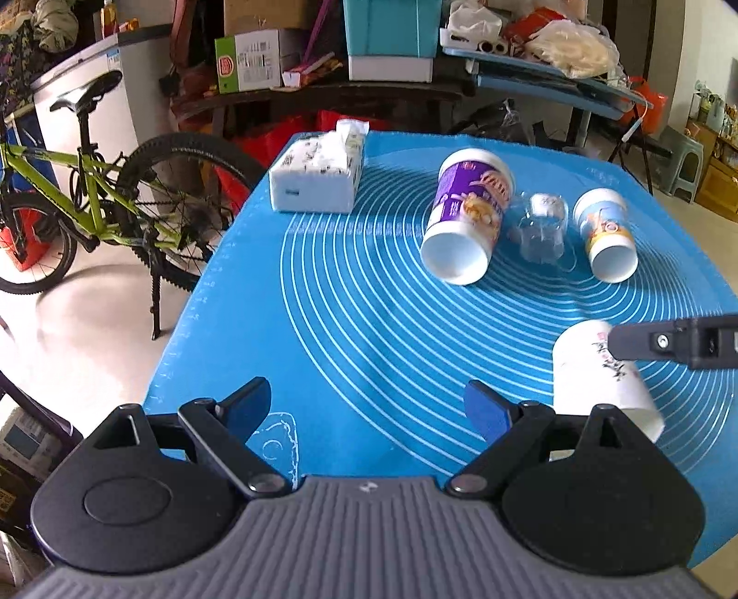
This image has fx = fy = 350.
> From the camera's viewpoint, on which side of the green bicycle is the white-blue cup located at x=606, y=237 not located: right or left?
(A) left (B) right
A
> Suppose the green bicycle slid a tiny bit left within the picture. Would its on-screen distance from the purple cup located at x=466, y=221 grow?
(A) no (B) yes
B
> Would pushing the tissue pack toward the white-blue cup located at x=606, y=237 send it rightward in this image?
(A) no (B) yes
B
